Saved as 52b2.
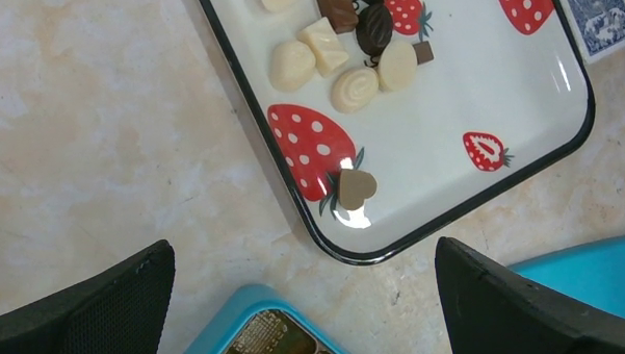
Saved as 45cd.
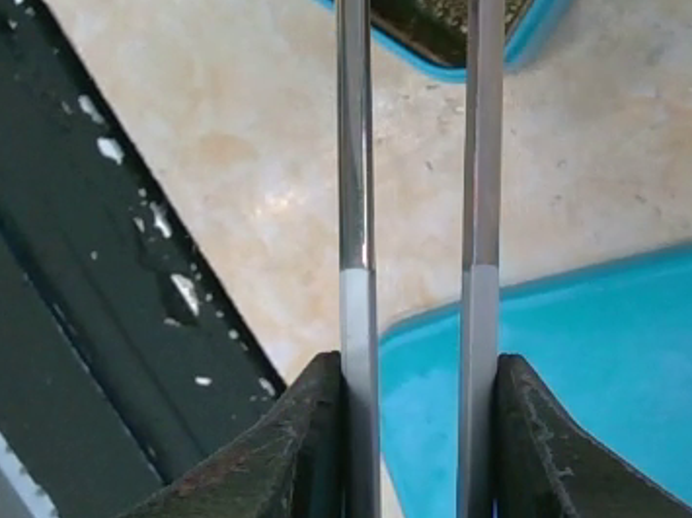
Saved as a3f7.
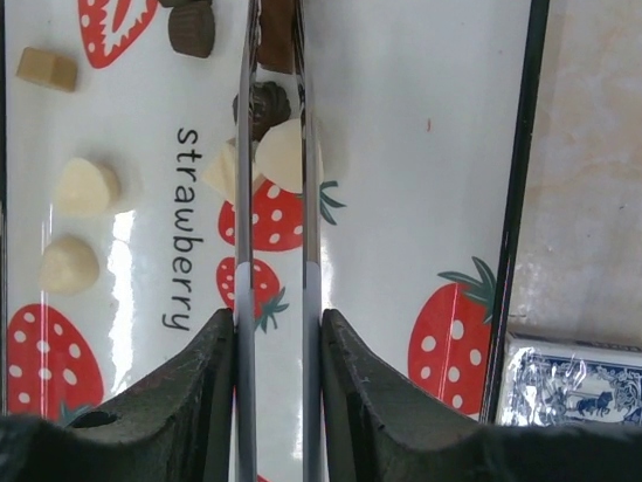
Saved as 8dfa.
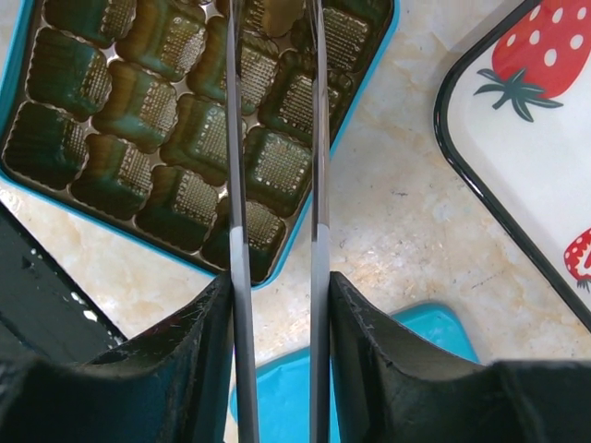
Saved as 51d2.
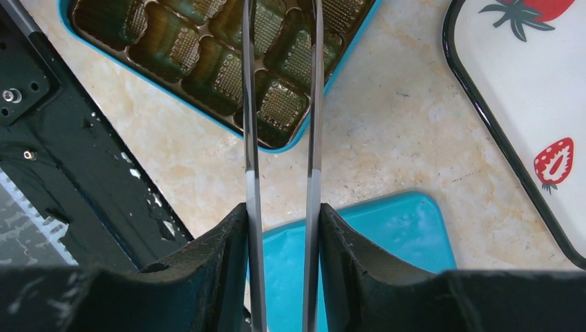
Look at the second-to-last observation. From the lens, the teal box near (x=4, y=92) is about 8.6 inches away.
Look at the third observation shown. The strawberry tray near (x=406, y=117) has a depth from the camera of 9.5 inches.
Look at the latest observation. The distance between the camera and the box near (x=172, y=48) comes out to 9.3 inches.
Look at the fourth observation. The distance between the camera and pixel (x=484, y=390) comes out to 1.5 inches.
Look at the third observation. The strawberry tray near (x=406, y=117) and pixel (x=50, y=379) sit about 9.7 inches from each other.
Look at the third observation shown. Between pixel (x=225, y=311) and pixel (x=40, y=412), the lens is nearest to pixel (x=225, y=311).
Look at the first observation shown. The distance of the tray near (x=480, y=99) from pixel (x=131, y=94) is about 10.1 inches.
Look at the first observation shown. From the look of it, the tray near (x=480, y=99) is 14.0 inches from the camera.
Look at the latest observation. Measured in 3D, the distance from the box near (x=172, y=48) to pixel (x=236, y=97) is 2.5 inches.
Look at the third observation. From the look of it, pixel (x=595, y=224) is 9.3 inches from the camera.
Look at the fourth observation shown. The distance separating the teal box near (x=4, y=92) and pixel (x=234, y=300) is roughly 7.8 inches.
